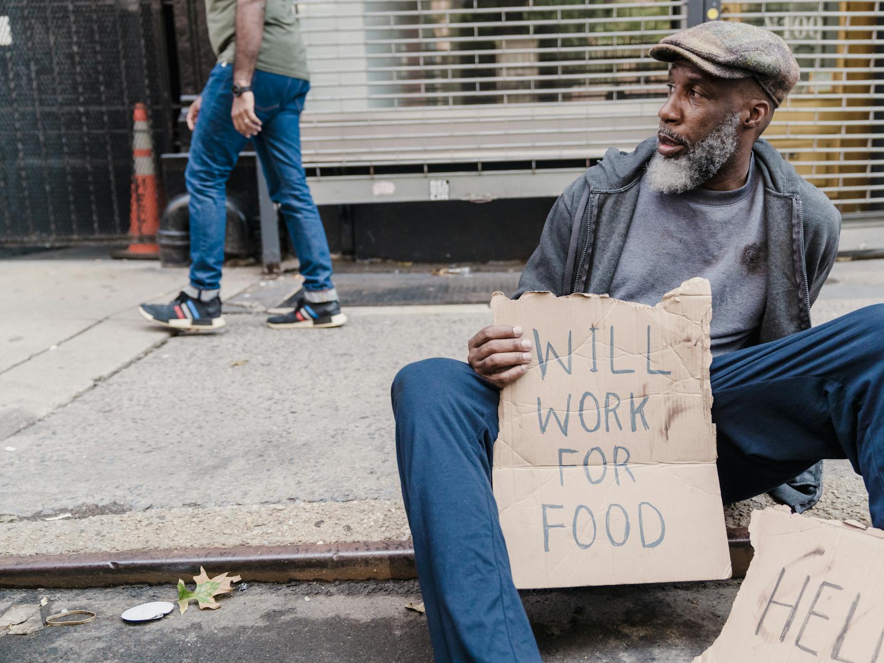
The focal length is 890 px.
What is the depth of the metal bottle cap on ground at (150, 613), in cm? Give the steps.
Edges: (120, 617), (174, 606)
Real span ≈ 13.8 cm
Apparent span = √((174 - 120)² + (617 - 606)²) = 55 px
Distance from the camera = focal length · real span / apparent span = 890 · 13.8 / 55 = 223.3 cm
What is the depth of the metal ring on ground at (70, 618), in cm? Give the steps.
Edges: (45, 619), (96, 616)
Real span ≈ 12.8 cm
Apparent span = √((96 - 45)² + (619 - 616)²) = 51 px
Distance from the camera = focal length · real span / apparent span = 890 · 12.8 / 51 = 223.4 cm
